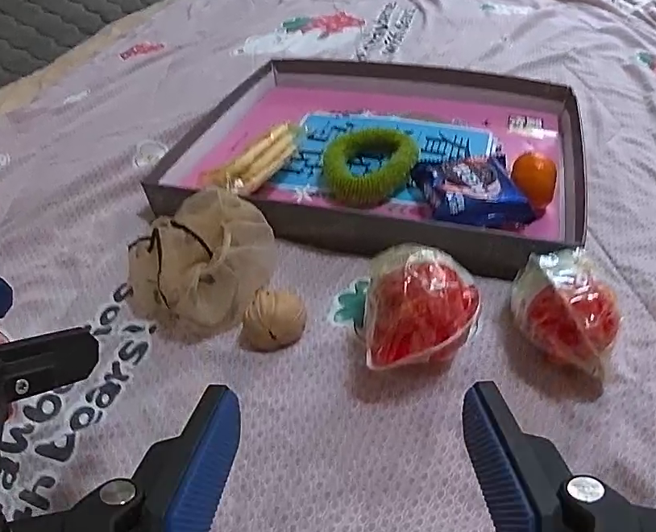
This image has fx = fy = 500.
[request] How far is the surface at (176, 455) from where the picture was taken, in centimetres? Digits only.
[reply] 9.1
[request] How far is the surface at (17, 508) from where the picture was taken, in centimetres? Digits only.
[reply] 18.8
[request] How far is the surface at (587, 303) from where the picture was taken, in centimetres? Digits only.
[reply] 19.5
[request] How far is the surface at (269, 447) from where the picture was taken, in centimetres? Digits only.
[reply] 20.4
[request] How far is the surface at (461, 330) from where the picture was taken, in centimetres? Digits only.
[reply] 20.1
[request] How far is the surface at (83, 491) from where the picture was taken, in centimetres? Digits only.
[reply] 19.0
